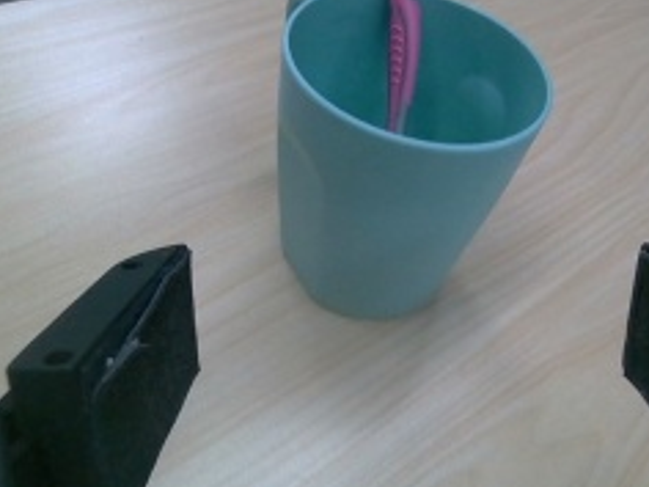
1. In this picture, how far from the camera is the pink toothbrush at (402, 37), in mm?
210 millimeters
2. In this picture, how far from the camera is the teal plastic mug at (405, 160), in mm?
164 millimeters
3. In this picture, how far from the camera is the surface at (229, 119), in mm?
306 millimeters
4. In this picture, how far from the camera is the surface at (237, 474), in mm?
198 millimeters
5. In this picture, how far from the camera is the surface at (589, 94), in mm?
369 millimeters
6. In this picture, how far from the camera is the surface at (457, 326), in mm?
247 millimeters
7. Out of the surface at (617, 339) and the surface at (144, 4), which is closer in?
the surface at (617, 339)
